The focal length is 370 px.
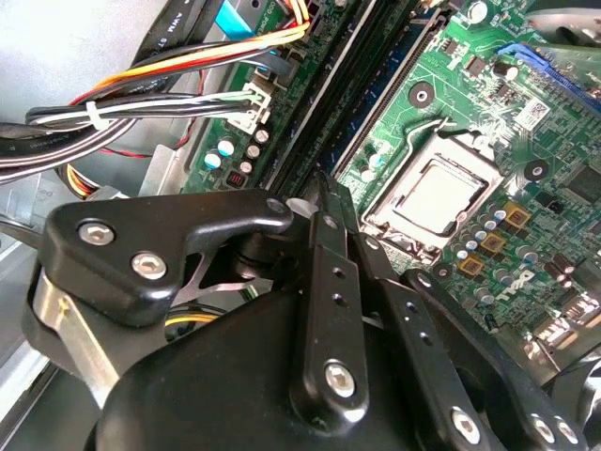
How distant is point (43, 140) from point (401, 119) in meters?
0.148

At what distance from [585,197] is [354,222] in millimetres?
145

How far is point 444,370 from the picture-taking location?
79 mm

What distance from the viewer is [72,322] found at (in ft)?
0.228

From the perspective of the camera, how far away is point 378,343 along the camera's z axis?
88mm

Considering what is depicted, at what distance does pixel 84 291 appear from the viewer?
6.9 centimetres

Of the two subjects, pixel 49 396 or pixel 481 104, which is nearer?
pixel 481 104

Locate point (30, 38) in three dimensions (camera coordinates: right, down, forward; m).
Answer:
(-0.130, -0.089, 0.178)

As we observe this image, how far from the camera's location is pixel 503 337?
0.248 meters

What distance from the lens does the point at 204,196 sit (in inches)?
4.08

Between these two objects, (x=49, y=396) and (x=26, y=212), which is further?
(x=49, y=396)

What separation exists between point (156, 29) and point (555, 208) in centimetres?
19.8

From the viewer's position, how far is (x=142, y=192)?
20.6 centimetres

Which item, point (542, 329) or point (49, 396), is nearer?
point (49, 396)

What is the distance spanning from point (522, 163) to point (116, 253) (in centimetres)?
19.2

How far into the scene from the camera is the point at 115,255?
0.071 metres

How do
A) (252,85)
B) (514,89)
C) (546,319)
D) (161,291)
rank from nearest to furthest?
(161,291) → (252,85) → (514,89) → (546,319)

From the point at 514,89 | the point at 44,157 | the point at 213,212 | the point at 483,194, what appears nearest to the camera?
the point at 213,212

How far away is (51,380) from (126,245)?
0.632 feet

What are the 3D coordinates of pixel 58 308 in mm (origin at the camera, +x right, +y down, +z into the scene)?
(-47, 17, 72)

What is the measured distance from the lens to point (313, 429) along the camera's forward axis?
2.44 inches

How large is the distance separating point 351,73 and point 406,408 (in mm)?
134

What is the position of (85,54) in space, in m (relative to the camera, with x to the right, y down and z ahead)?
(-0.105, -0.083, 0.182)
